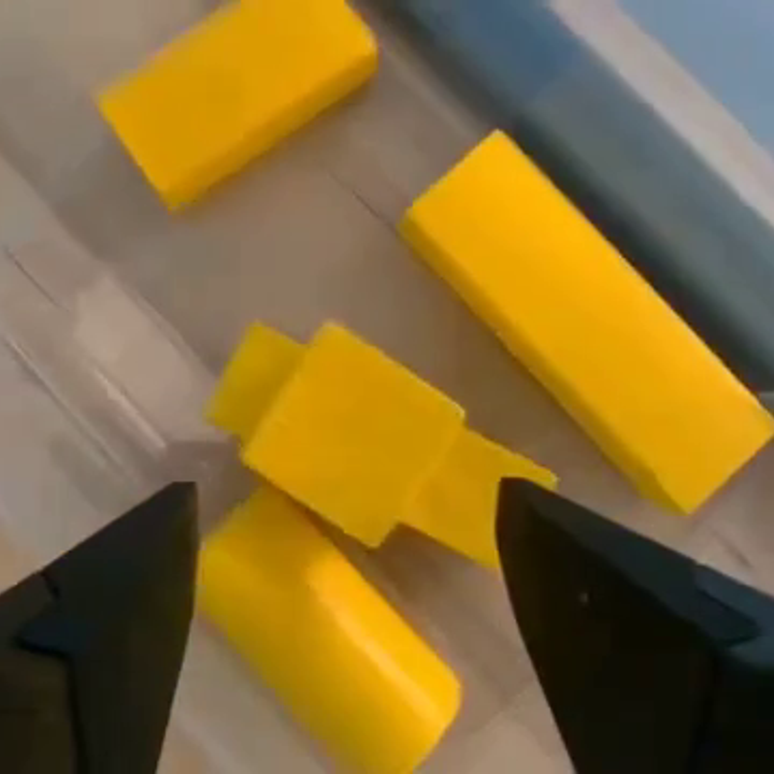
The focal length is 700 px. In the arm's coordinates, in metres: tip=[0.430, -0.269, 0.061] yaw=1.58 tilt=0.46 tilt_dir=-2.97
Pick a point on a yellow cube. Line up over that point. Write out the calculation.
Yellow cube: pixel (351, 433)
Spot straight below the gripper: (351, 497)
Offset right in the image ≈ 0.000 m
Offset up in the image ≈ 0.013 m
Image right, in the arm's axes = (cos(yaw), sin(yaw)) = (cos(1.58), sin(1.58)) = (-0.009, 1.000)
Image up, in the arm's axes = (-sin(yaw), cos(yaw)) = (-1.000, -0.009)
Move = offset right × image right + offset up × image up = 0.000 × (-0.009, 1.000) + 0.013 × (-1.000, -0.009) = (-0.013, 0.000) m
Goal = tip + move = (0.430, -0.269) + (-0.013, 0.000) = (0.417, -0.269) m
Length of the move = √((-0.013)² + 0.000²) = 0.013 m
Lined up to begin with (within 0.02 m)? 0.013 < 0.02, so yes
